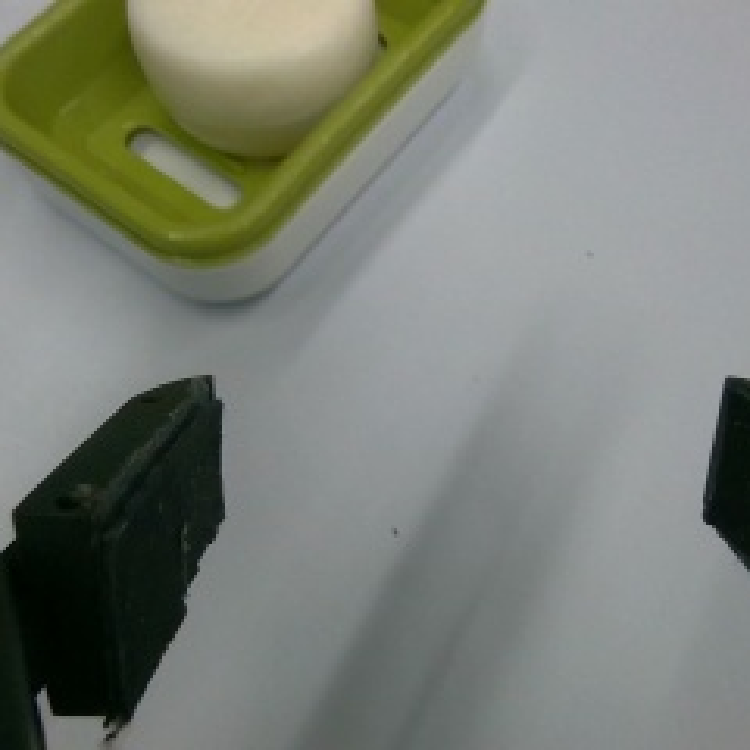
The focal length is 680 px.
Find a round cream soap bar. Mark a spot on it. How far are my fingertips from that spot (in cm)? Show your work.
Where the fingertips would meet: at (464, 420), depth ~ 11.4 cm
Round cream soap bar: at (251, 64), depth ~ 16.5 cm
Ahead = object depth - fingertip depth = 16.5 - 11.4 = 5.1 cm
Right of the fingertips ~ -4.7 cm
Down from the fingertips ~ -8.4 cm
Total distance = sqrt(ahead**2 + right**2 + down**2) = sqrt(5.1**2 + (-4.7)**2 + (-8.4)**2) = 10.9 cm
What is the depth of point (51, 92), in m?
0.188
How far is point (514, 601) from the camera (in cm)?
16.8
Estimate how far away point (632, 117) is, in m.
0.220
